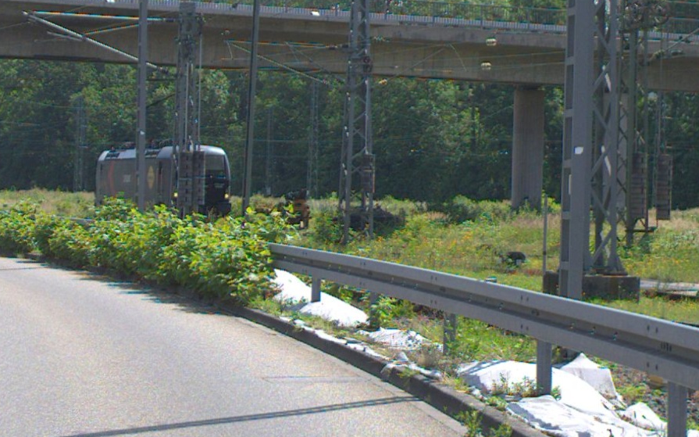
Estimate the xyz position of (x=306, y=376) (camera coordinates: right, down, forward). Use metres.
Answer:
(-0.34, 1.23, 21.00)

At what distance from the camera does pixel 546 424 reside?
15.8 meters

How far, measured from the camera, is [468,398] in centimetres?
1833

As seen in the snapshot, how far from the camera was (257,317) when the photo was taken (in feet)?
97.8

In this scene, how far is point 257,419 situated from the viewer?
1729 cm

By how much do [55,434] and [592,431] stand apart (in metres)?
3.25

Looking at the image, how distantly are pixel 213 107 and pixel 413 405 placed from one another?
58.7m

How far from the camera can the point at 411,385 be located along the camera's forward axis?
66.0 feet

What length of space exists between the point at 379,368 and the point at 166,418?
5.14 m

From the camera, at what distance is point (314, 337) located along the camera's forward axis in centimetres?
2596

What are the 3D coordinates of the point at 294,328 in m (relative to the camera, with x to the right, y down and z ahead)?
(-0.56, 1.12, 27.30)

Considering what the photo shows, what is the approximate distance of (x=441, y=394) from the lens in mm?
19222

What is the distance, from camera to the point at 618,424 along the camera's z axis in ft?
54.8

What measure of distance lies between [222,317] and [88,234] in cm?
1893

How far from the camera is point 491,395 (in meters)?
18.1

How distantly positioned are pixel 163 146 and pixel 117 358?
27040 mm

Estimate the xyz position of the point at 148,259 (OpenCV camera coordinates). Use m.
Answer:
(-3.14, 0.63, 41.83)
